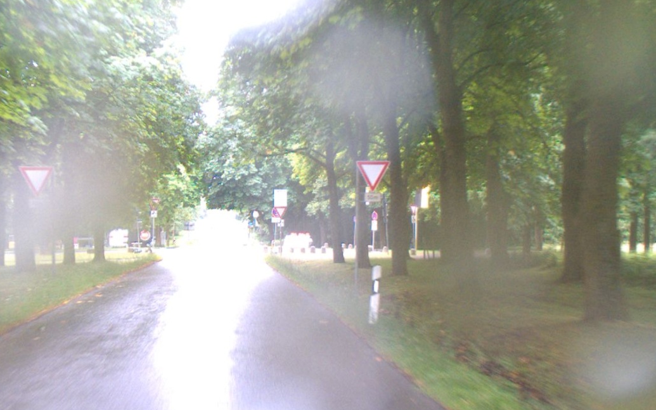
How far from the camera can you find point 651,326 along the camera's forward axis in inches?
639

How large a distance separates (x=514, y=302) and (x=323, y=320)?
6464 mm

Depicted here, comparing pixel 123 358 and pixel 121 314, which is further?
pixel 121 314

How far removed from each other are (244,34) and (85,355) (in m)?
14.1

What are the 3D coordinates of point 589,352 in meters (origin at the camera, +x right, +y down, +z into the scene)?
(3.46, 1.87, 13.83)

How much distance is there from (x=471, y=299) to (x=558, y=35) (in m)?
6.13

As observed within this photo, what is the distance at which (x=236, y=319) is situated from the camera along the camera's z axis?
17272 mm

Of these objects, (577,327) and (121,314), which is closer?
(577,327)

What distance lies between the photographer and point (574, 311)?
64.0 feet

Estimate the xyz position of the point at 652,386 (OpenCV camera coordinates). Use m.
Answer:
(3.51, 1.87, 11.33)

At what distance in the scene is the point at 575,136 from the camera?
1215 inches

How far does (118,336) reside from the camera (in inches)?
573

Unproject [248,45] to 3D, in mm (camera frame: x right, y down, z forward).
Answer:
(-2037, -3893, 26235)

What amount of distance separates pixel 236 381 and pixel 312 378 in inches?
34.0

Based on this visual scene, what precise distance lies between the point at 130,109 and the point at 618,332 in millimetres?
26106

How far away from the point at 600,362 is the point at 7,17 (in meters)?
11.6

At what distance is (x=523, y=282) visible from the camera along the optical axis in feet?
99.1

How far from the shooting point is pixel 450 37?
25.9m

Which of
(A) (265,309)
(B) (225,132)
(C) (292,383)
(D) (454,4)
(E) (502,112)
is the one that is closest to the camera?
(C) (292,383)

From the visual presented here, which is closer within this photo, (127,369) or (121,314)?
(127,369)

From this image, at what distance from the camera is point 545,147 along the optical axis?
1553 inches

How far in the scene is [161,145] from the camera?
147ft

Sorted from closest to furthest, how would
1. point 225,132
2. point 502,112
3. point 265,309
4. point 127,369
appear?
point 127,369
point 265,309
point 502,112
point 225,132
